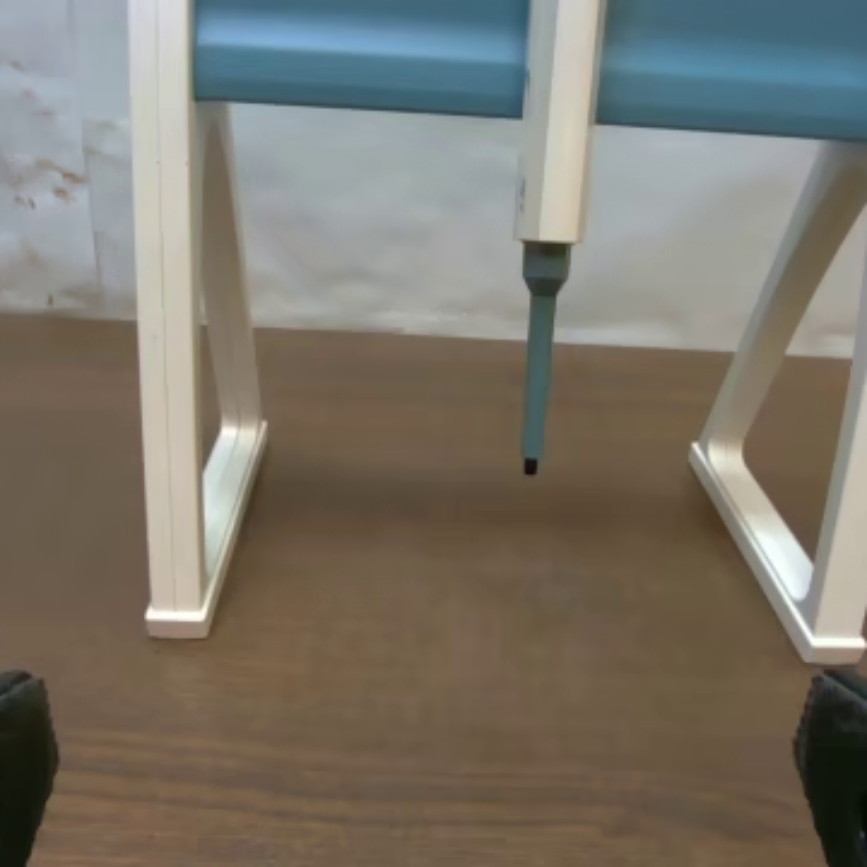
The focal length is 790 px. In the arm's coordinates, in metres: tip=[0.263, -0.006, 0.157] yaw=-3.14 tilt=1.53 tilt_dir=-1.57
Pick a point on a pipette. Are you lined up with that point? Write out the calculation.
Pipette: at (547, 217)
Going straight down, the gripper lands: below the picture
Error right in the picture ≈ 0.038 m
Error up in the picture ≈ 0.203 m
Picture right, in the arm's axes = (cos(yaw), sin(yaw)) = (cos(-3.14), sin(-3.14)) = (-1.000, -0.002)
Picture up, in the arm's axes = (-sin(yaw), cos(yaw)) = (0.002, -1.000)
Move = error right × picture right + error up × picture up = 0.038 × (-1.000, -0.002) + 0.203 × (0.002, -1.000) = (-0.038, -0.203) m
New position = tip + move = (0.263, -0.006) + (-0.038, -0.203) = (0.225, -0.209) m
Distance to move = √((-0.038)² + (-0.203)²) = 0.207 m
Lined up (within 0.02 m)? 0.207 ≥ 0.02, so no
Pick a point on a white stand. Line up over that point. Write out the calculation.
White stand: at (174, 362)
Going straight down, the gripper lands: below the picture
Error right in the picture ≈ -0.096 m
Error up in the picture ≈ 0.200 m
Picture right, in the arm's axes = (cos(yaw), sin(yaw)) = (cos(-3.14), sin(-3.14)) = (-1.000, -0.002)
Picture up, in the arm's axes = (-sin(yaw), cos(yaw)) = (0.002, -1.000)
Move = error right × picture right + error up × picture up = -0.096 × (-1.000, -0.002) + 0.200 × (0.002, -1.000) = (0.096, -0.200) m
New position = tip + move = (0.263, -0.006) + (0.096, -0.200) = (0.359, -0.206) m
Distance to move = √(0.096² + (-0.200)²) = 0.222 m
Already lined up (within 0.02 m)? 0.222 ≥ 0.02, so no
